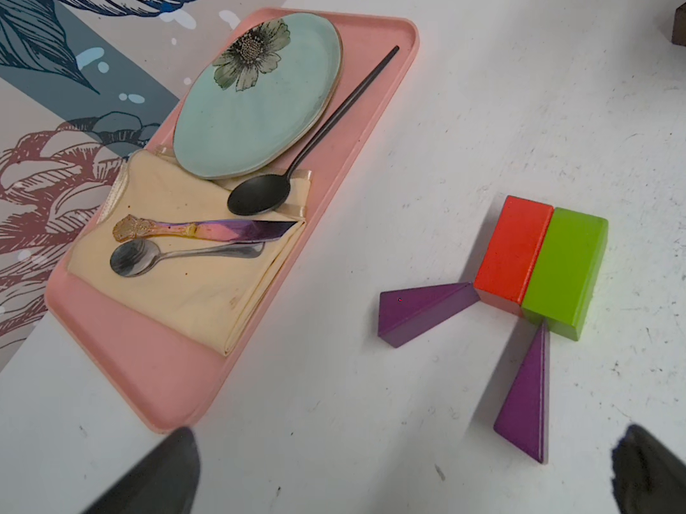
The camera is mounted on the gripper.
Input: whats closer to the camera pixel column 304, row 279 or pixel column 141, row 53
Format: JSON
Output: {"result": "pixel column 304, row 279"}
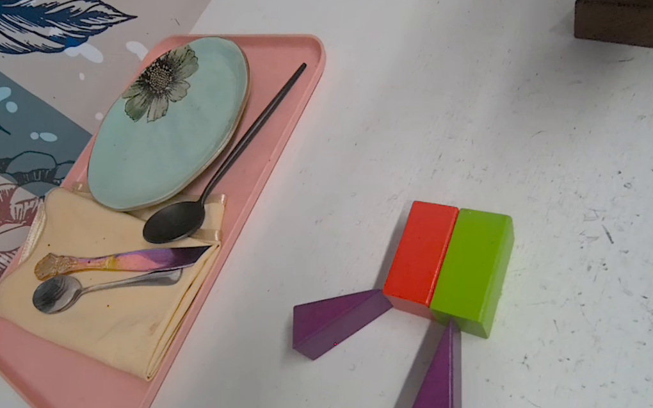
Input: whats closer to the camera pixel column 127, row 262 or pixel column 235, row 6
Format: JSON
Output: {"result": "pixel column 127, row 262"}
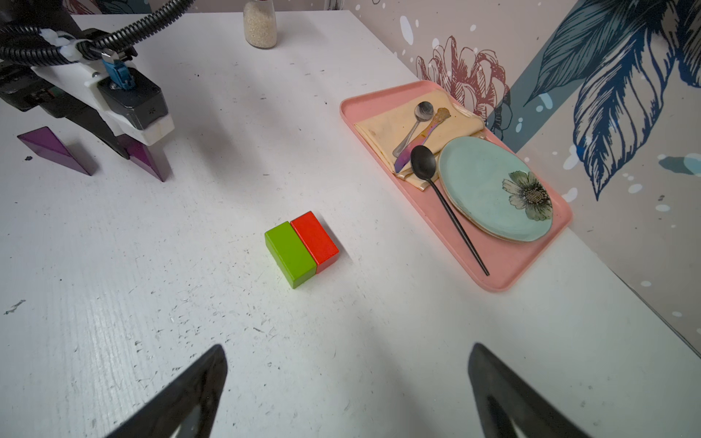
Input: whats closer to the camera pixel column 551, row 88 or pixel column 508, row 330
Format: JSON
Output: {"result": "pixel column 508, row 330"}
